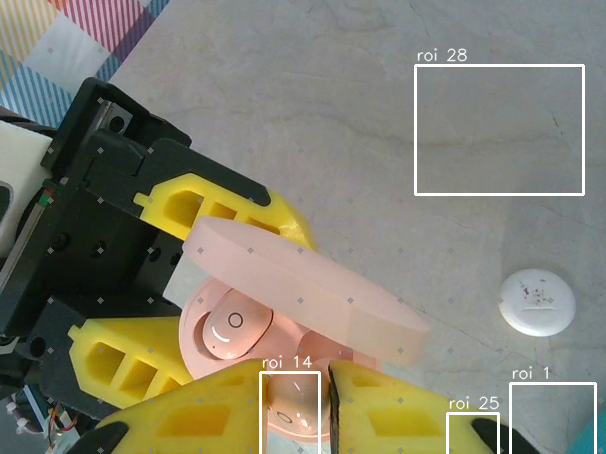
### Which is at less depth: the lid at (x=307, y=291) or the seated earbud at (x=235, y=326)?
the lid

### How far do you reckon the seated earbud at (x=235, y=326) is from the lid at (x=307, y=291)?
1.5 inches

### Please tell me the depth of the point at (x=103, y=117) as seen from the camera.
5.0 inches

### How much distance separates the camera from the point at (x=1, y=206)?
4.7 inches

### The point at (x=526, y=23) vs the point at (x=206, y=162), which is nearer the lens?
the point at (x=206, y=162)

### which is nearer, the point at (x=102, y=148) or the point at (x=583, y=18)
the point at (x=102, y=148)

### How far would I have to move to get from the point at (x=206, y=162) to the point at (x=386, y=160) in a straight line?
11.4 inches

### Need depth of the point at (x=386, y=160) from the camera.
14.9 inches

